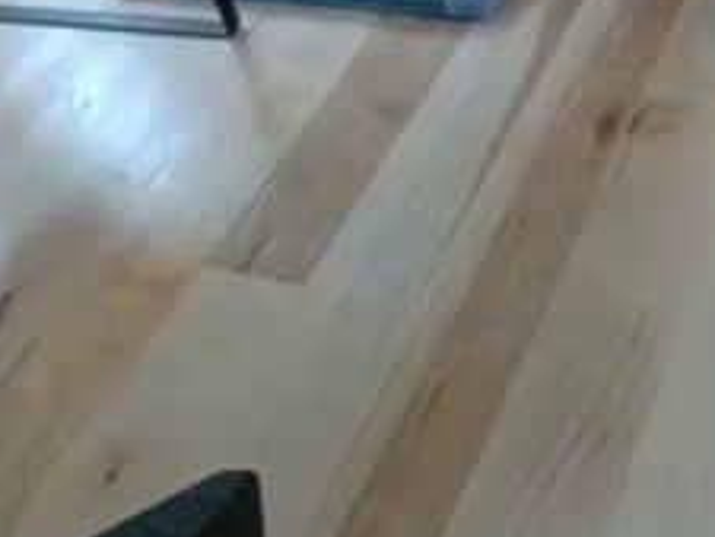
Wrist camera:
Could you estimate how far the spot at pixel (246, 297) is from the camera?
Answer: roughly 37.3 cm
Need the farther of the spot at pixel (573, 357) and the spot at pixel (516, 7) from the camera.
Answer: the spot at pixel (516, 7)
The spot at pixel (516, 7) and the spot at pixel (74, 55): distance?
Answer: roughly 21.8 cm
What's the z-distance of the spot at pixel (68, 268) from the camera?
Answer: roughly 41.0 cm
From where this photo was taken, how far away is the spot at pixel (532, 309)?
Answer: roughly 33.5 cm
